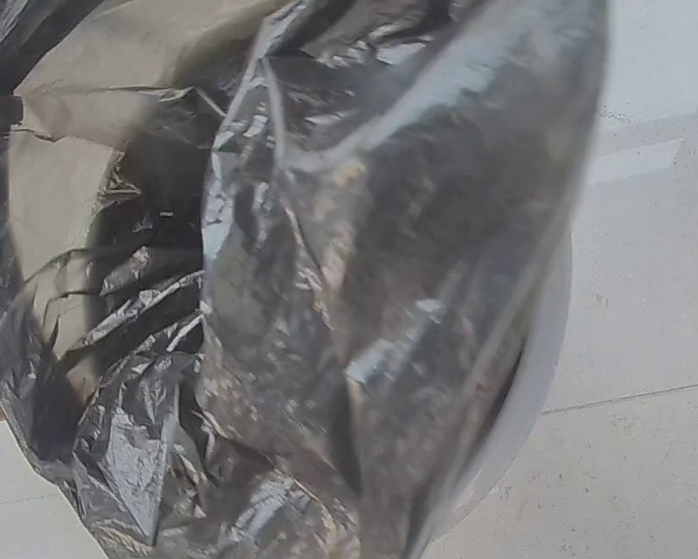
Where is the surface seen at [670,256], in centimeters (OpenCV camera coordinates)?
(23.9, -3.2, 29.2)

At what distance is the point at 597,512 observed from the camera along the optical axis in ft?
0.948

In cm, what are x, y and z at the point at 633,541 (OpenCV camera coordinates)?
(23.2, 20.3, 27.0)

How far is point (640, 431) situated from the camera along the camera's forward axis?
0.284m

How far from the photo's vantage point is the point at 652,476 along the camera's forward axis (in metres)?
0.273

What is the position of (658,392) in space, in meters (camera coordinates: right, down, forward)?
(0.237, 0.074, 0.282)

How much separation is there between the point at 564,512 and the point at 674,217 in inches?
10.11

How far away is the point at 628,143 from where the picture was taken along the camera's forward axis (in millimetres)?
317

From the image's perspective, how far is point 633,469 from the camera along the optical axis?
0.923 ft

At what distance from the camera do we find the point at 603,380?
304mm

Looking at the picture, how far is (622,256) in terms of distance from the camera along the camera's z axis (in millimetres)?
310

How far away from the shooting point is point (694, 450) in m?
0.260

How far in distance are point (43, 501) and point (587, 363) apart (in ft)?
3.179

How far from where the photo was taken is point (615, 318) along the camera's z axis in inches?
12.07
